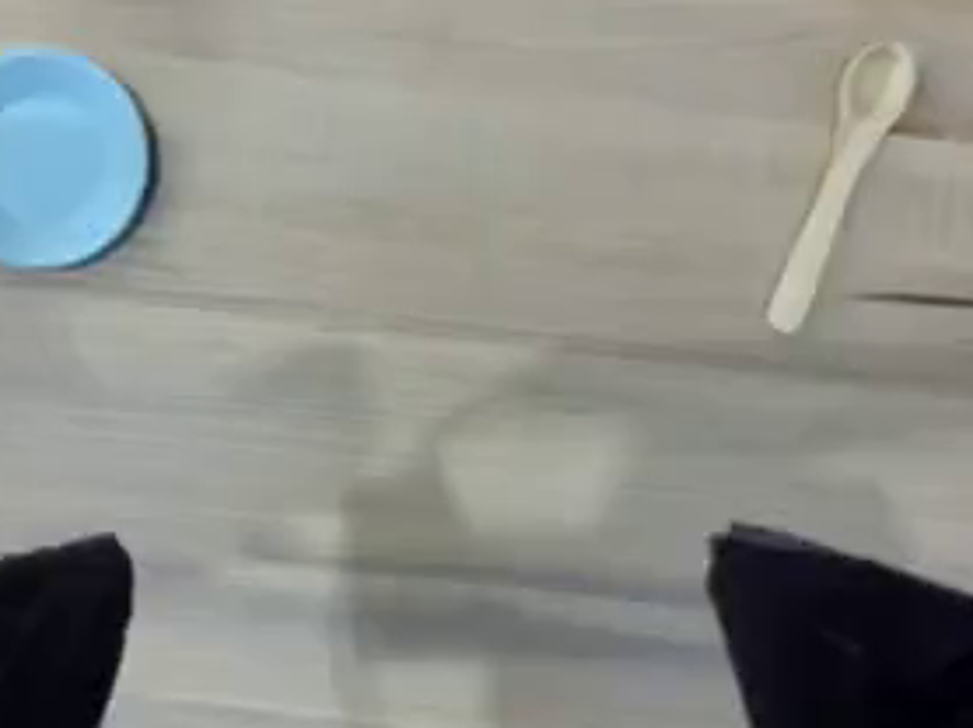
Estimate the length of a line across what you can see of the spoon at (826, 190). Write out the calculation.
Physical size ≈ 11.0 cm
Endpoints: (763, 321), (897, 44)
Size in pixels = sqrt((897 - 763)^2 + (321 - 44)^2) = 308 px
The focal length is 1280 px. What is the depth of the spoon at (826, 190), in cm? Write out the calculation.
Distance from the camera = focal length * physical size / size in pixels = 1280 * 11.0 / 308 = 45.7 cm
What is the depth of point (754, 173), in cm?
46.5
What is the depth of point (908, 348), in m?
0.466
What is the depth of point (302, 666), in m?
0.476
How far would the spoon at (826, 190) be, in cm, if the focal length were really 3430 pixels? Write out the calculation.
Distance from the camera = focal length * physical size / size in pixels = 3430 * 11.0 / 308 = 122.5 cm
